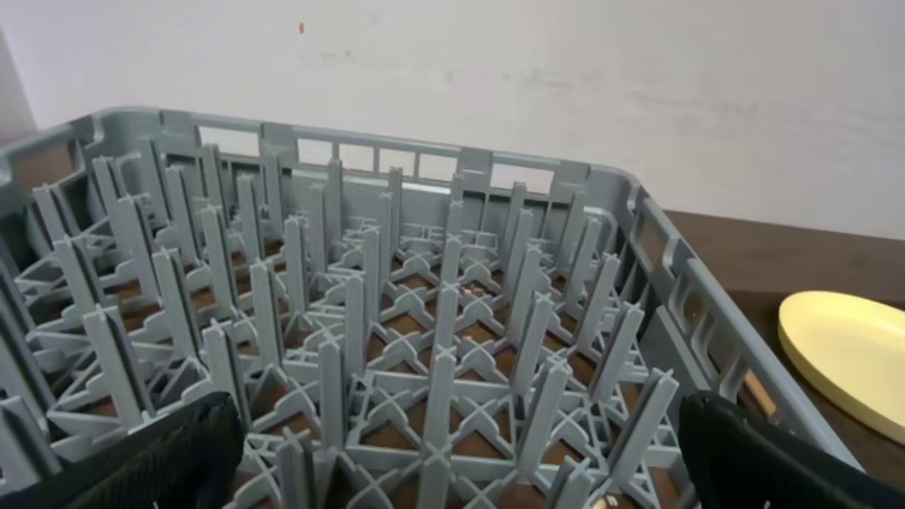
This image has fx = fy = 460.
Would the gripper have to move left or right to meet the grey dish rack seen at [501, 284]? It's right for the grey dish rack seen at [501, 284].
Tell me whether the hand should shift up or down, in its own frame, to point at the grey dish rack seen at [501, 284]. In gripper coordinates, the vertical direction toward the grey dish rack seen at [501, 284] is down.
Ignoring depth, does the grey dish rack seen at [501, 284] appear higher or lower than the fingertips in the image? The grey dish rack seen at [501, 284] is higher in the image.
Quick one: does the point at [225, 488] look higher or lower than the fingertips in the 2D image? The point at [225, 488] is lower in the 2D image.
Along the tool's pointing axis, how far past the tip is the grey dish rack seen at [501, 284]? The grey dish rack seen at [501, 284] is 11.4 inches ahead.
